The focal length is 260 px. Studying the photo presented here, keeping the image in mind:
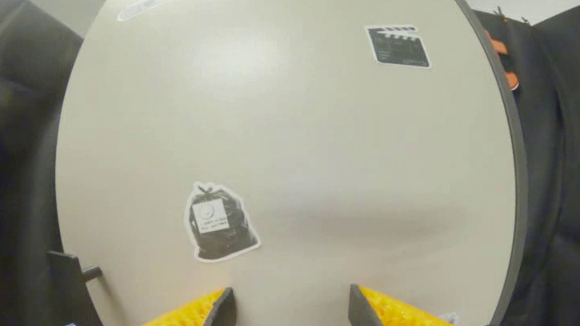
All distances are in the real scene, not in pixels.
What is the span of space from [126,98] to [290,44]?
4.84 inches

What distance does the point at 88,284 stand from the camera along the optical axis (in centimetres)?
13.8

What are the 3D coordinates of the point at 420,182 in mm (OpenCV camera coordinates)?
(83, 13, 153)

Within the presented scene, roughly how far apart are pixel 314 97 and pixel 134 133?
121 millimetres

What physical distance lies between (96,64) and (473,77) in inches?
12.27

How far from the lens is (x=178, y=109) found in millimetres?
156

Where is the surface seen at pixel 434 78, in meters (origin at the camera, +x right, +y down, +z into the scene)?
(0.105, -0.074, 0.163)

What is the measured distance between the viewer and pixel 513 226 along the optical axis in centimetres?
15.0

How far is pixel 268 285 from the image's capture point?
0.143 metres

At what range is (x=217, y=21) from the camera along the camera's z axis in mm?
166

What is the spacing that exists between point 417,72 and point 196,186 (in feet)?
0.571

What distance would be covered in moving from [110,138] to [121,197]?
0.160 feet

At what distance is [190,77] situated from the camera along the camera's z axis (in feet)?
0.522

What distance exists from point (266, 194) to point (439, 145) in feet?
0.394

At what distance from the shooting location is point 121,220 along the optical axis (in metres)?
0.146

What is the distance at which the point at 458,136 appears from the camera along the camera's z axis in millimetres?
158

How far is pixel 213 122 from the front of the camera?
15.5cm

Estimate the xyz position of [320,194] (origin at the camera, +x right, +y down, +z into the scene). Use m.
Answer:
(0.018, 0.021, 0.151)
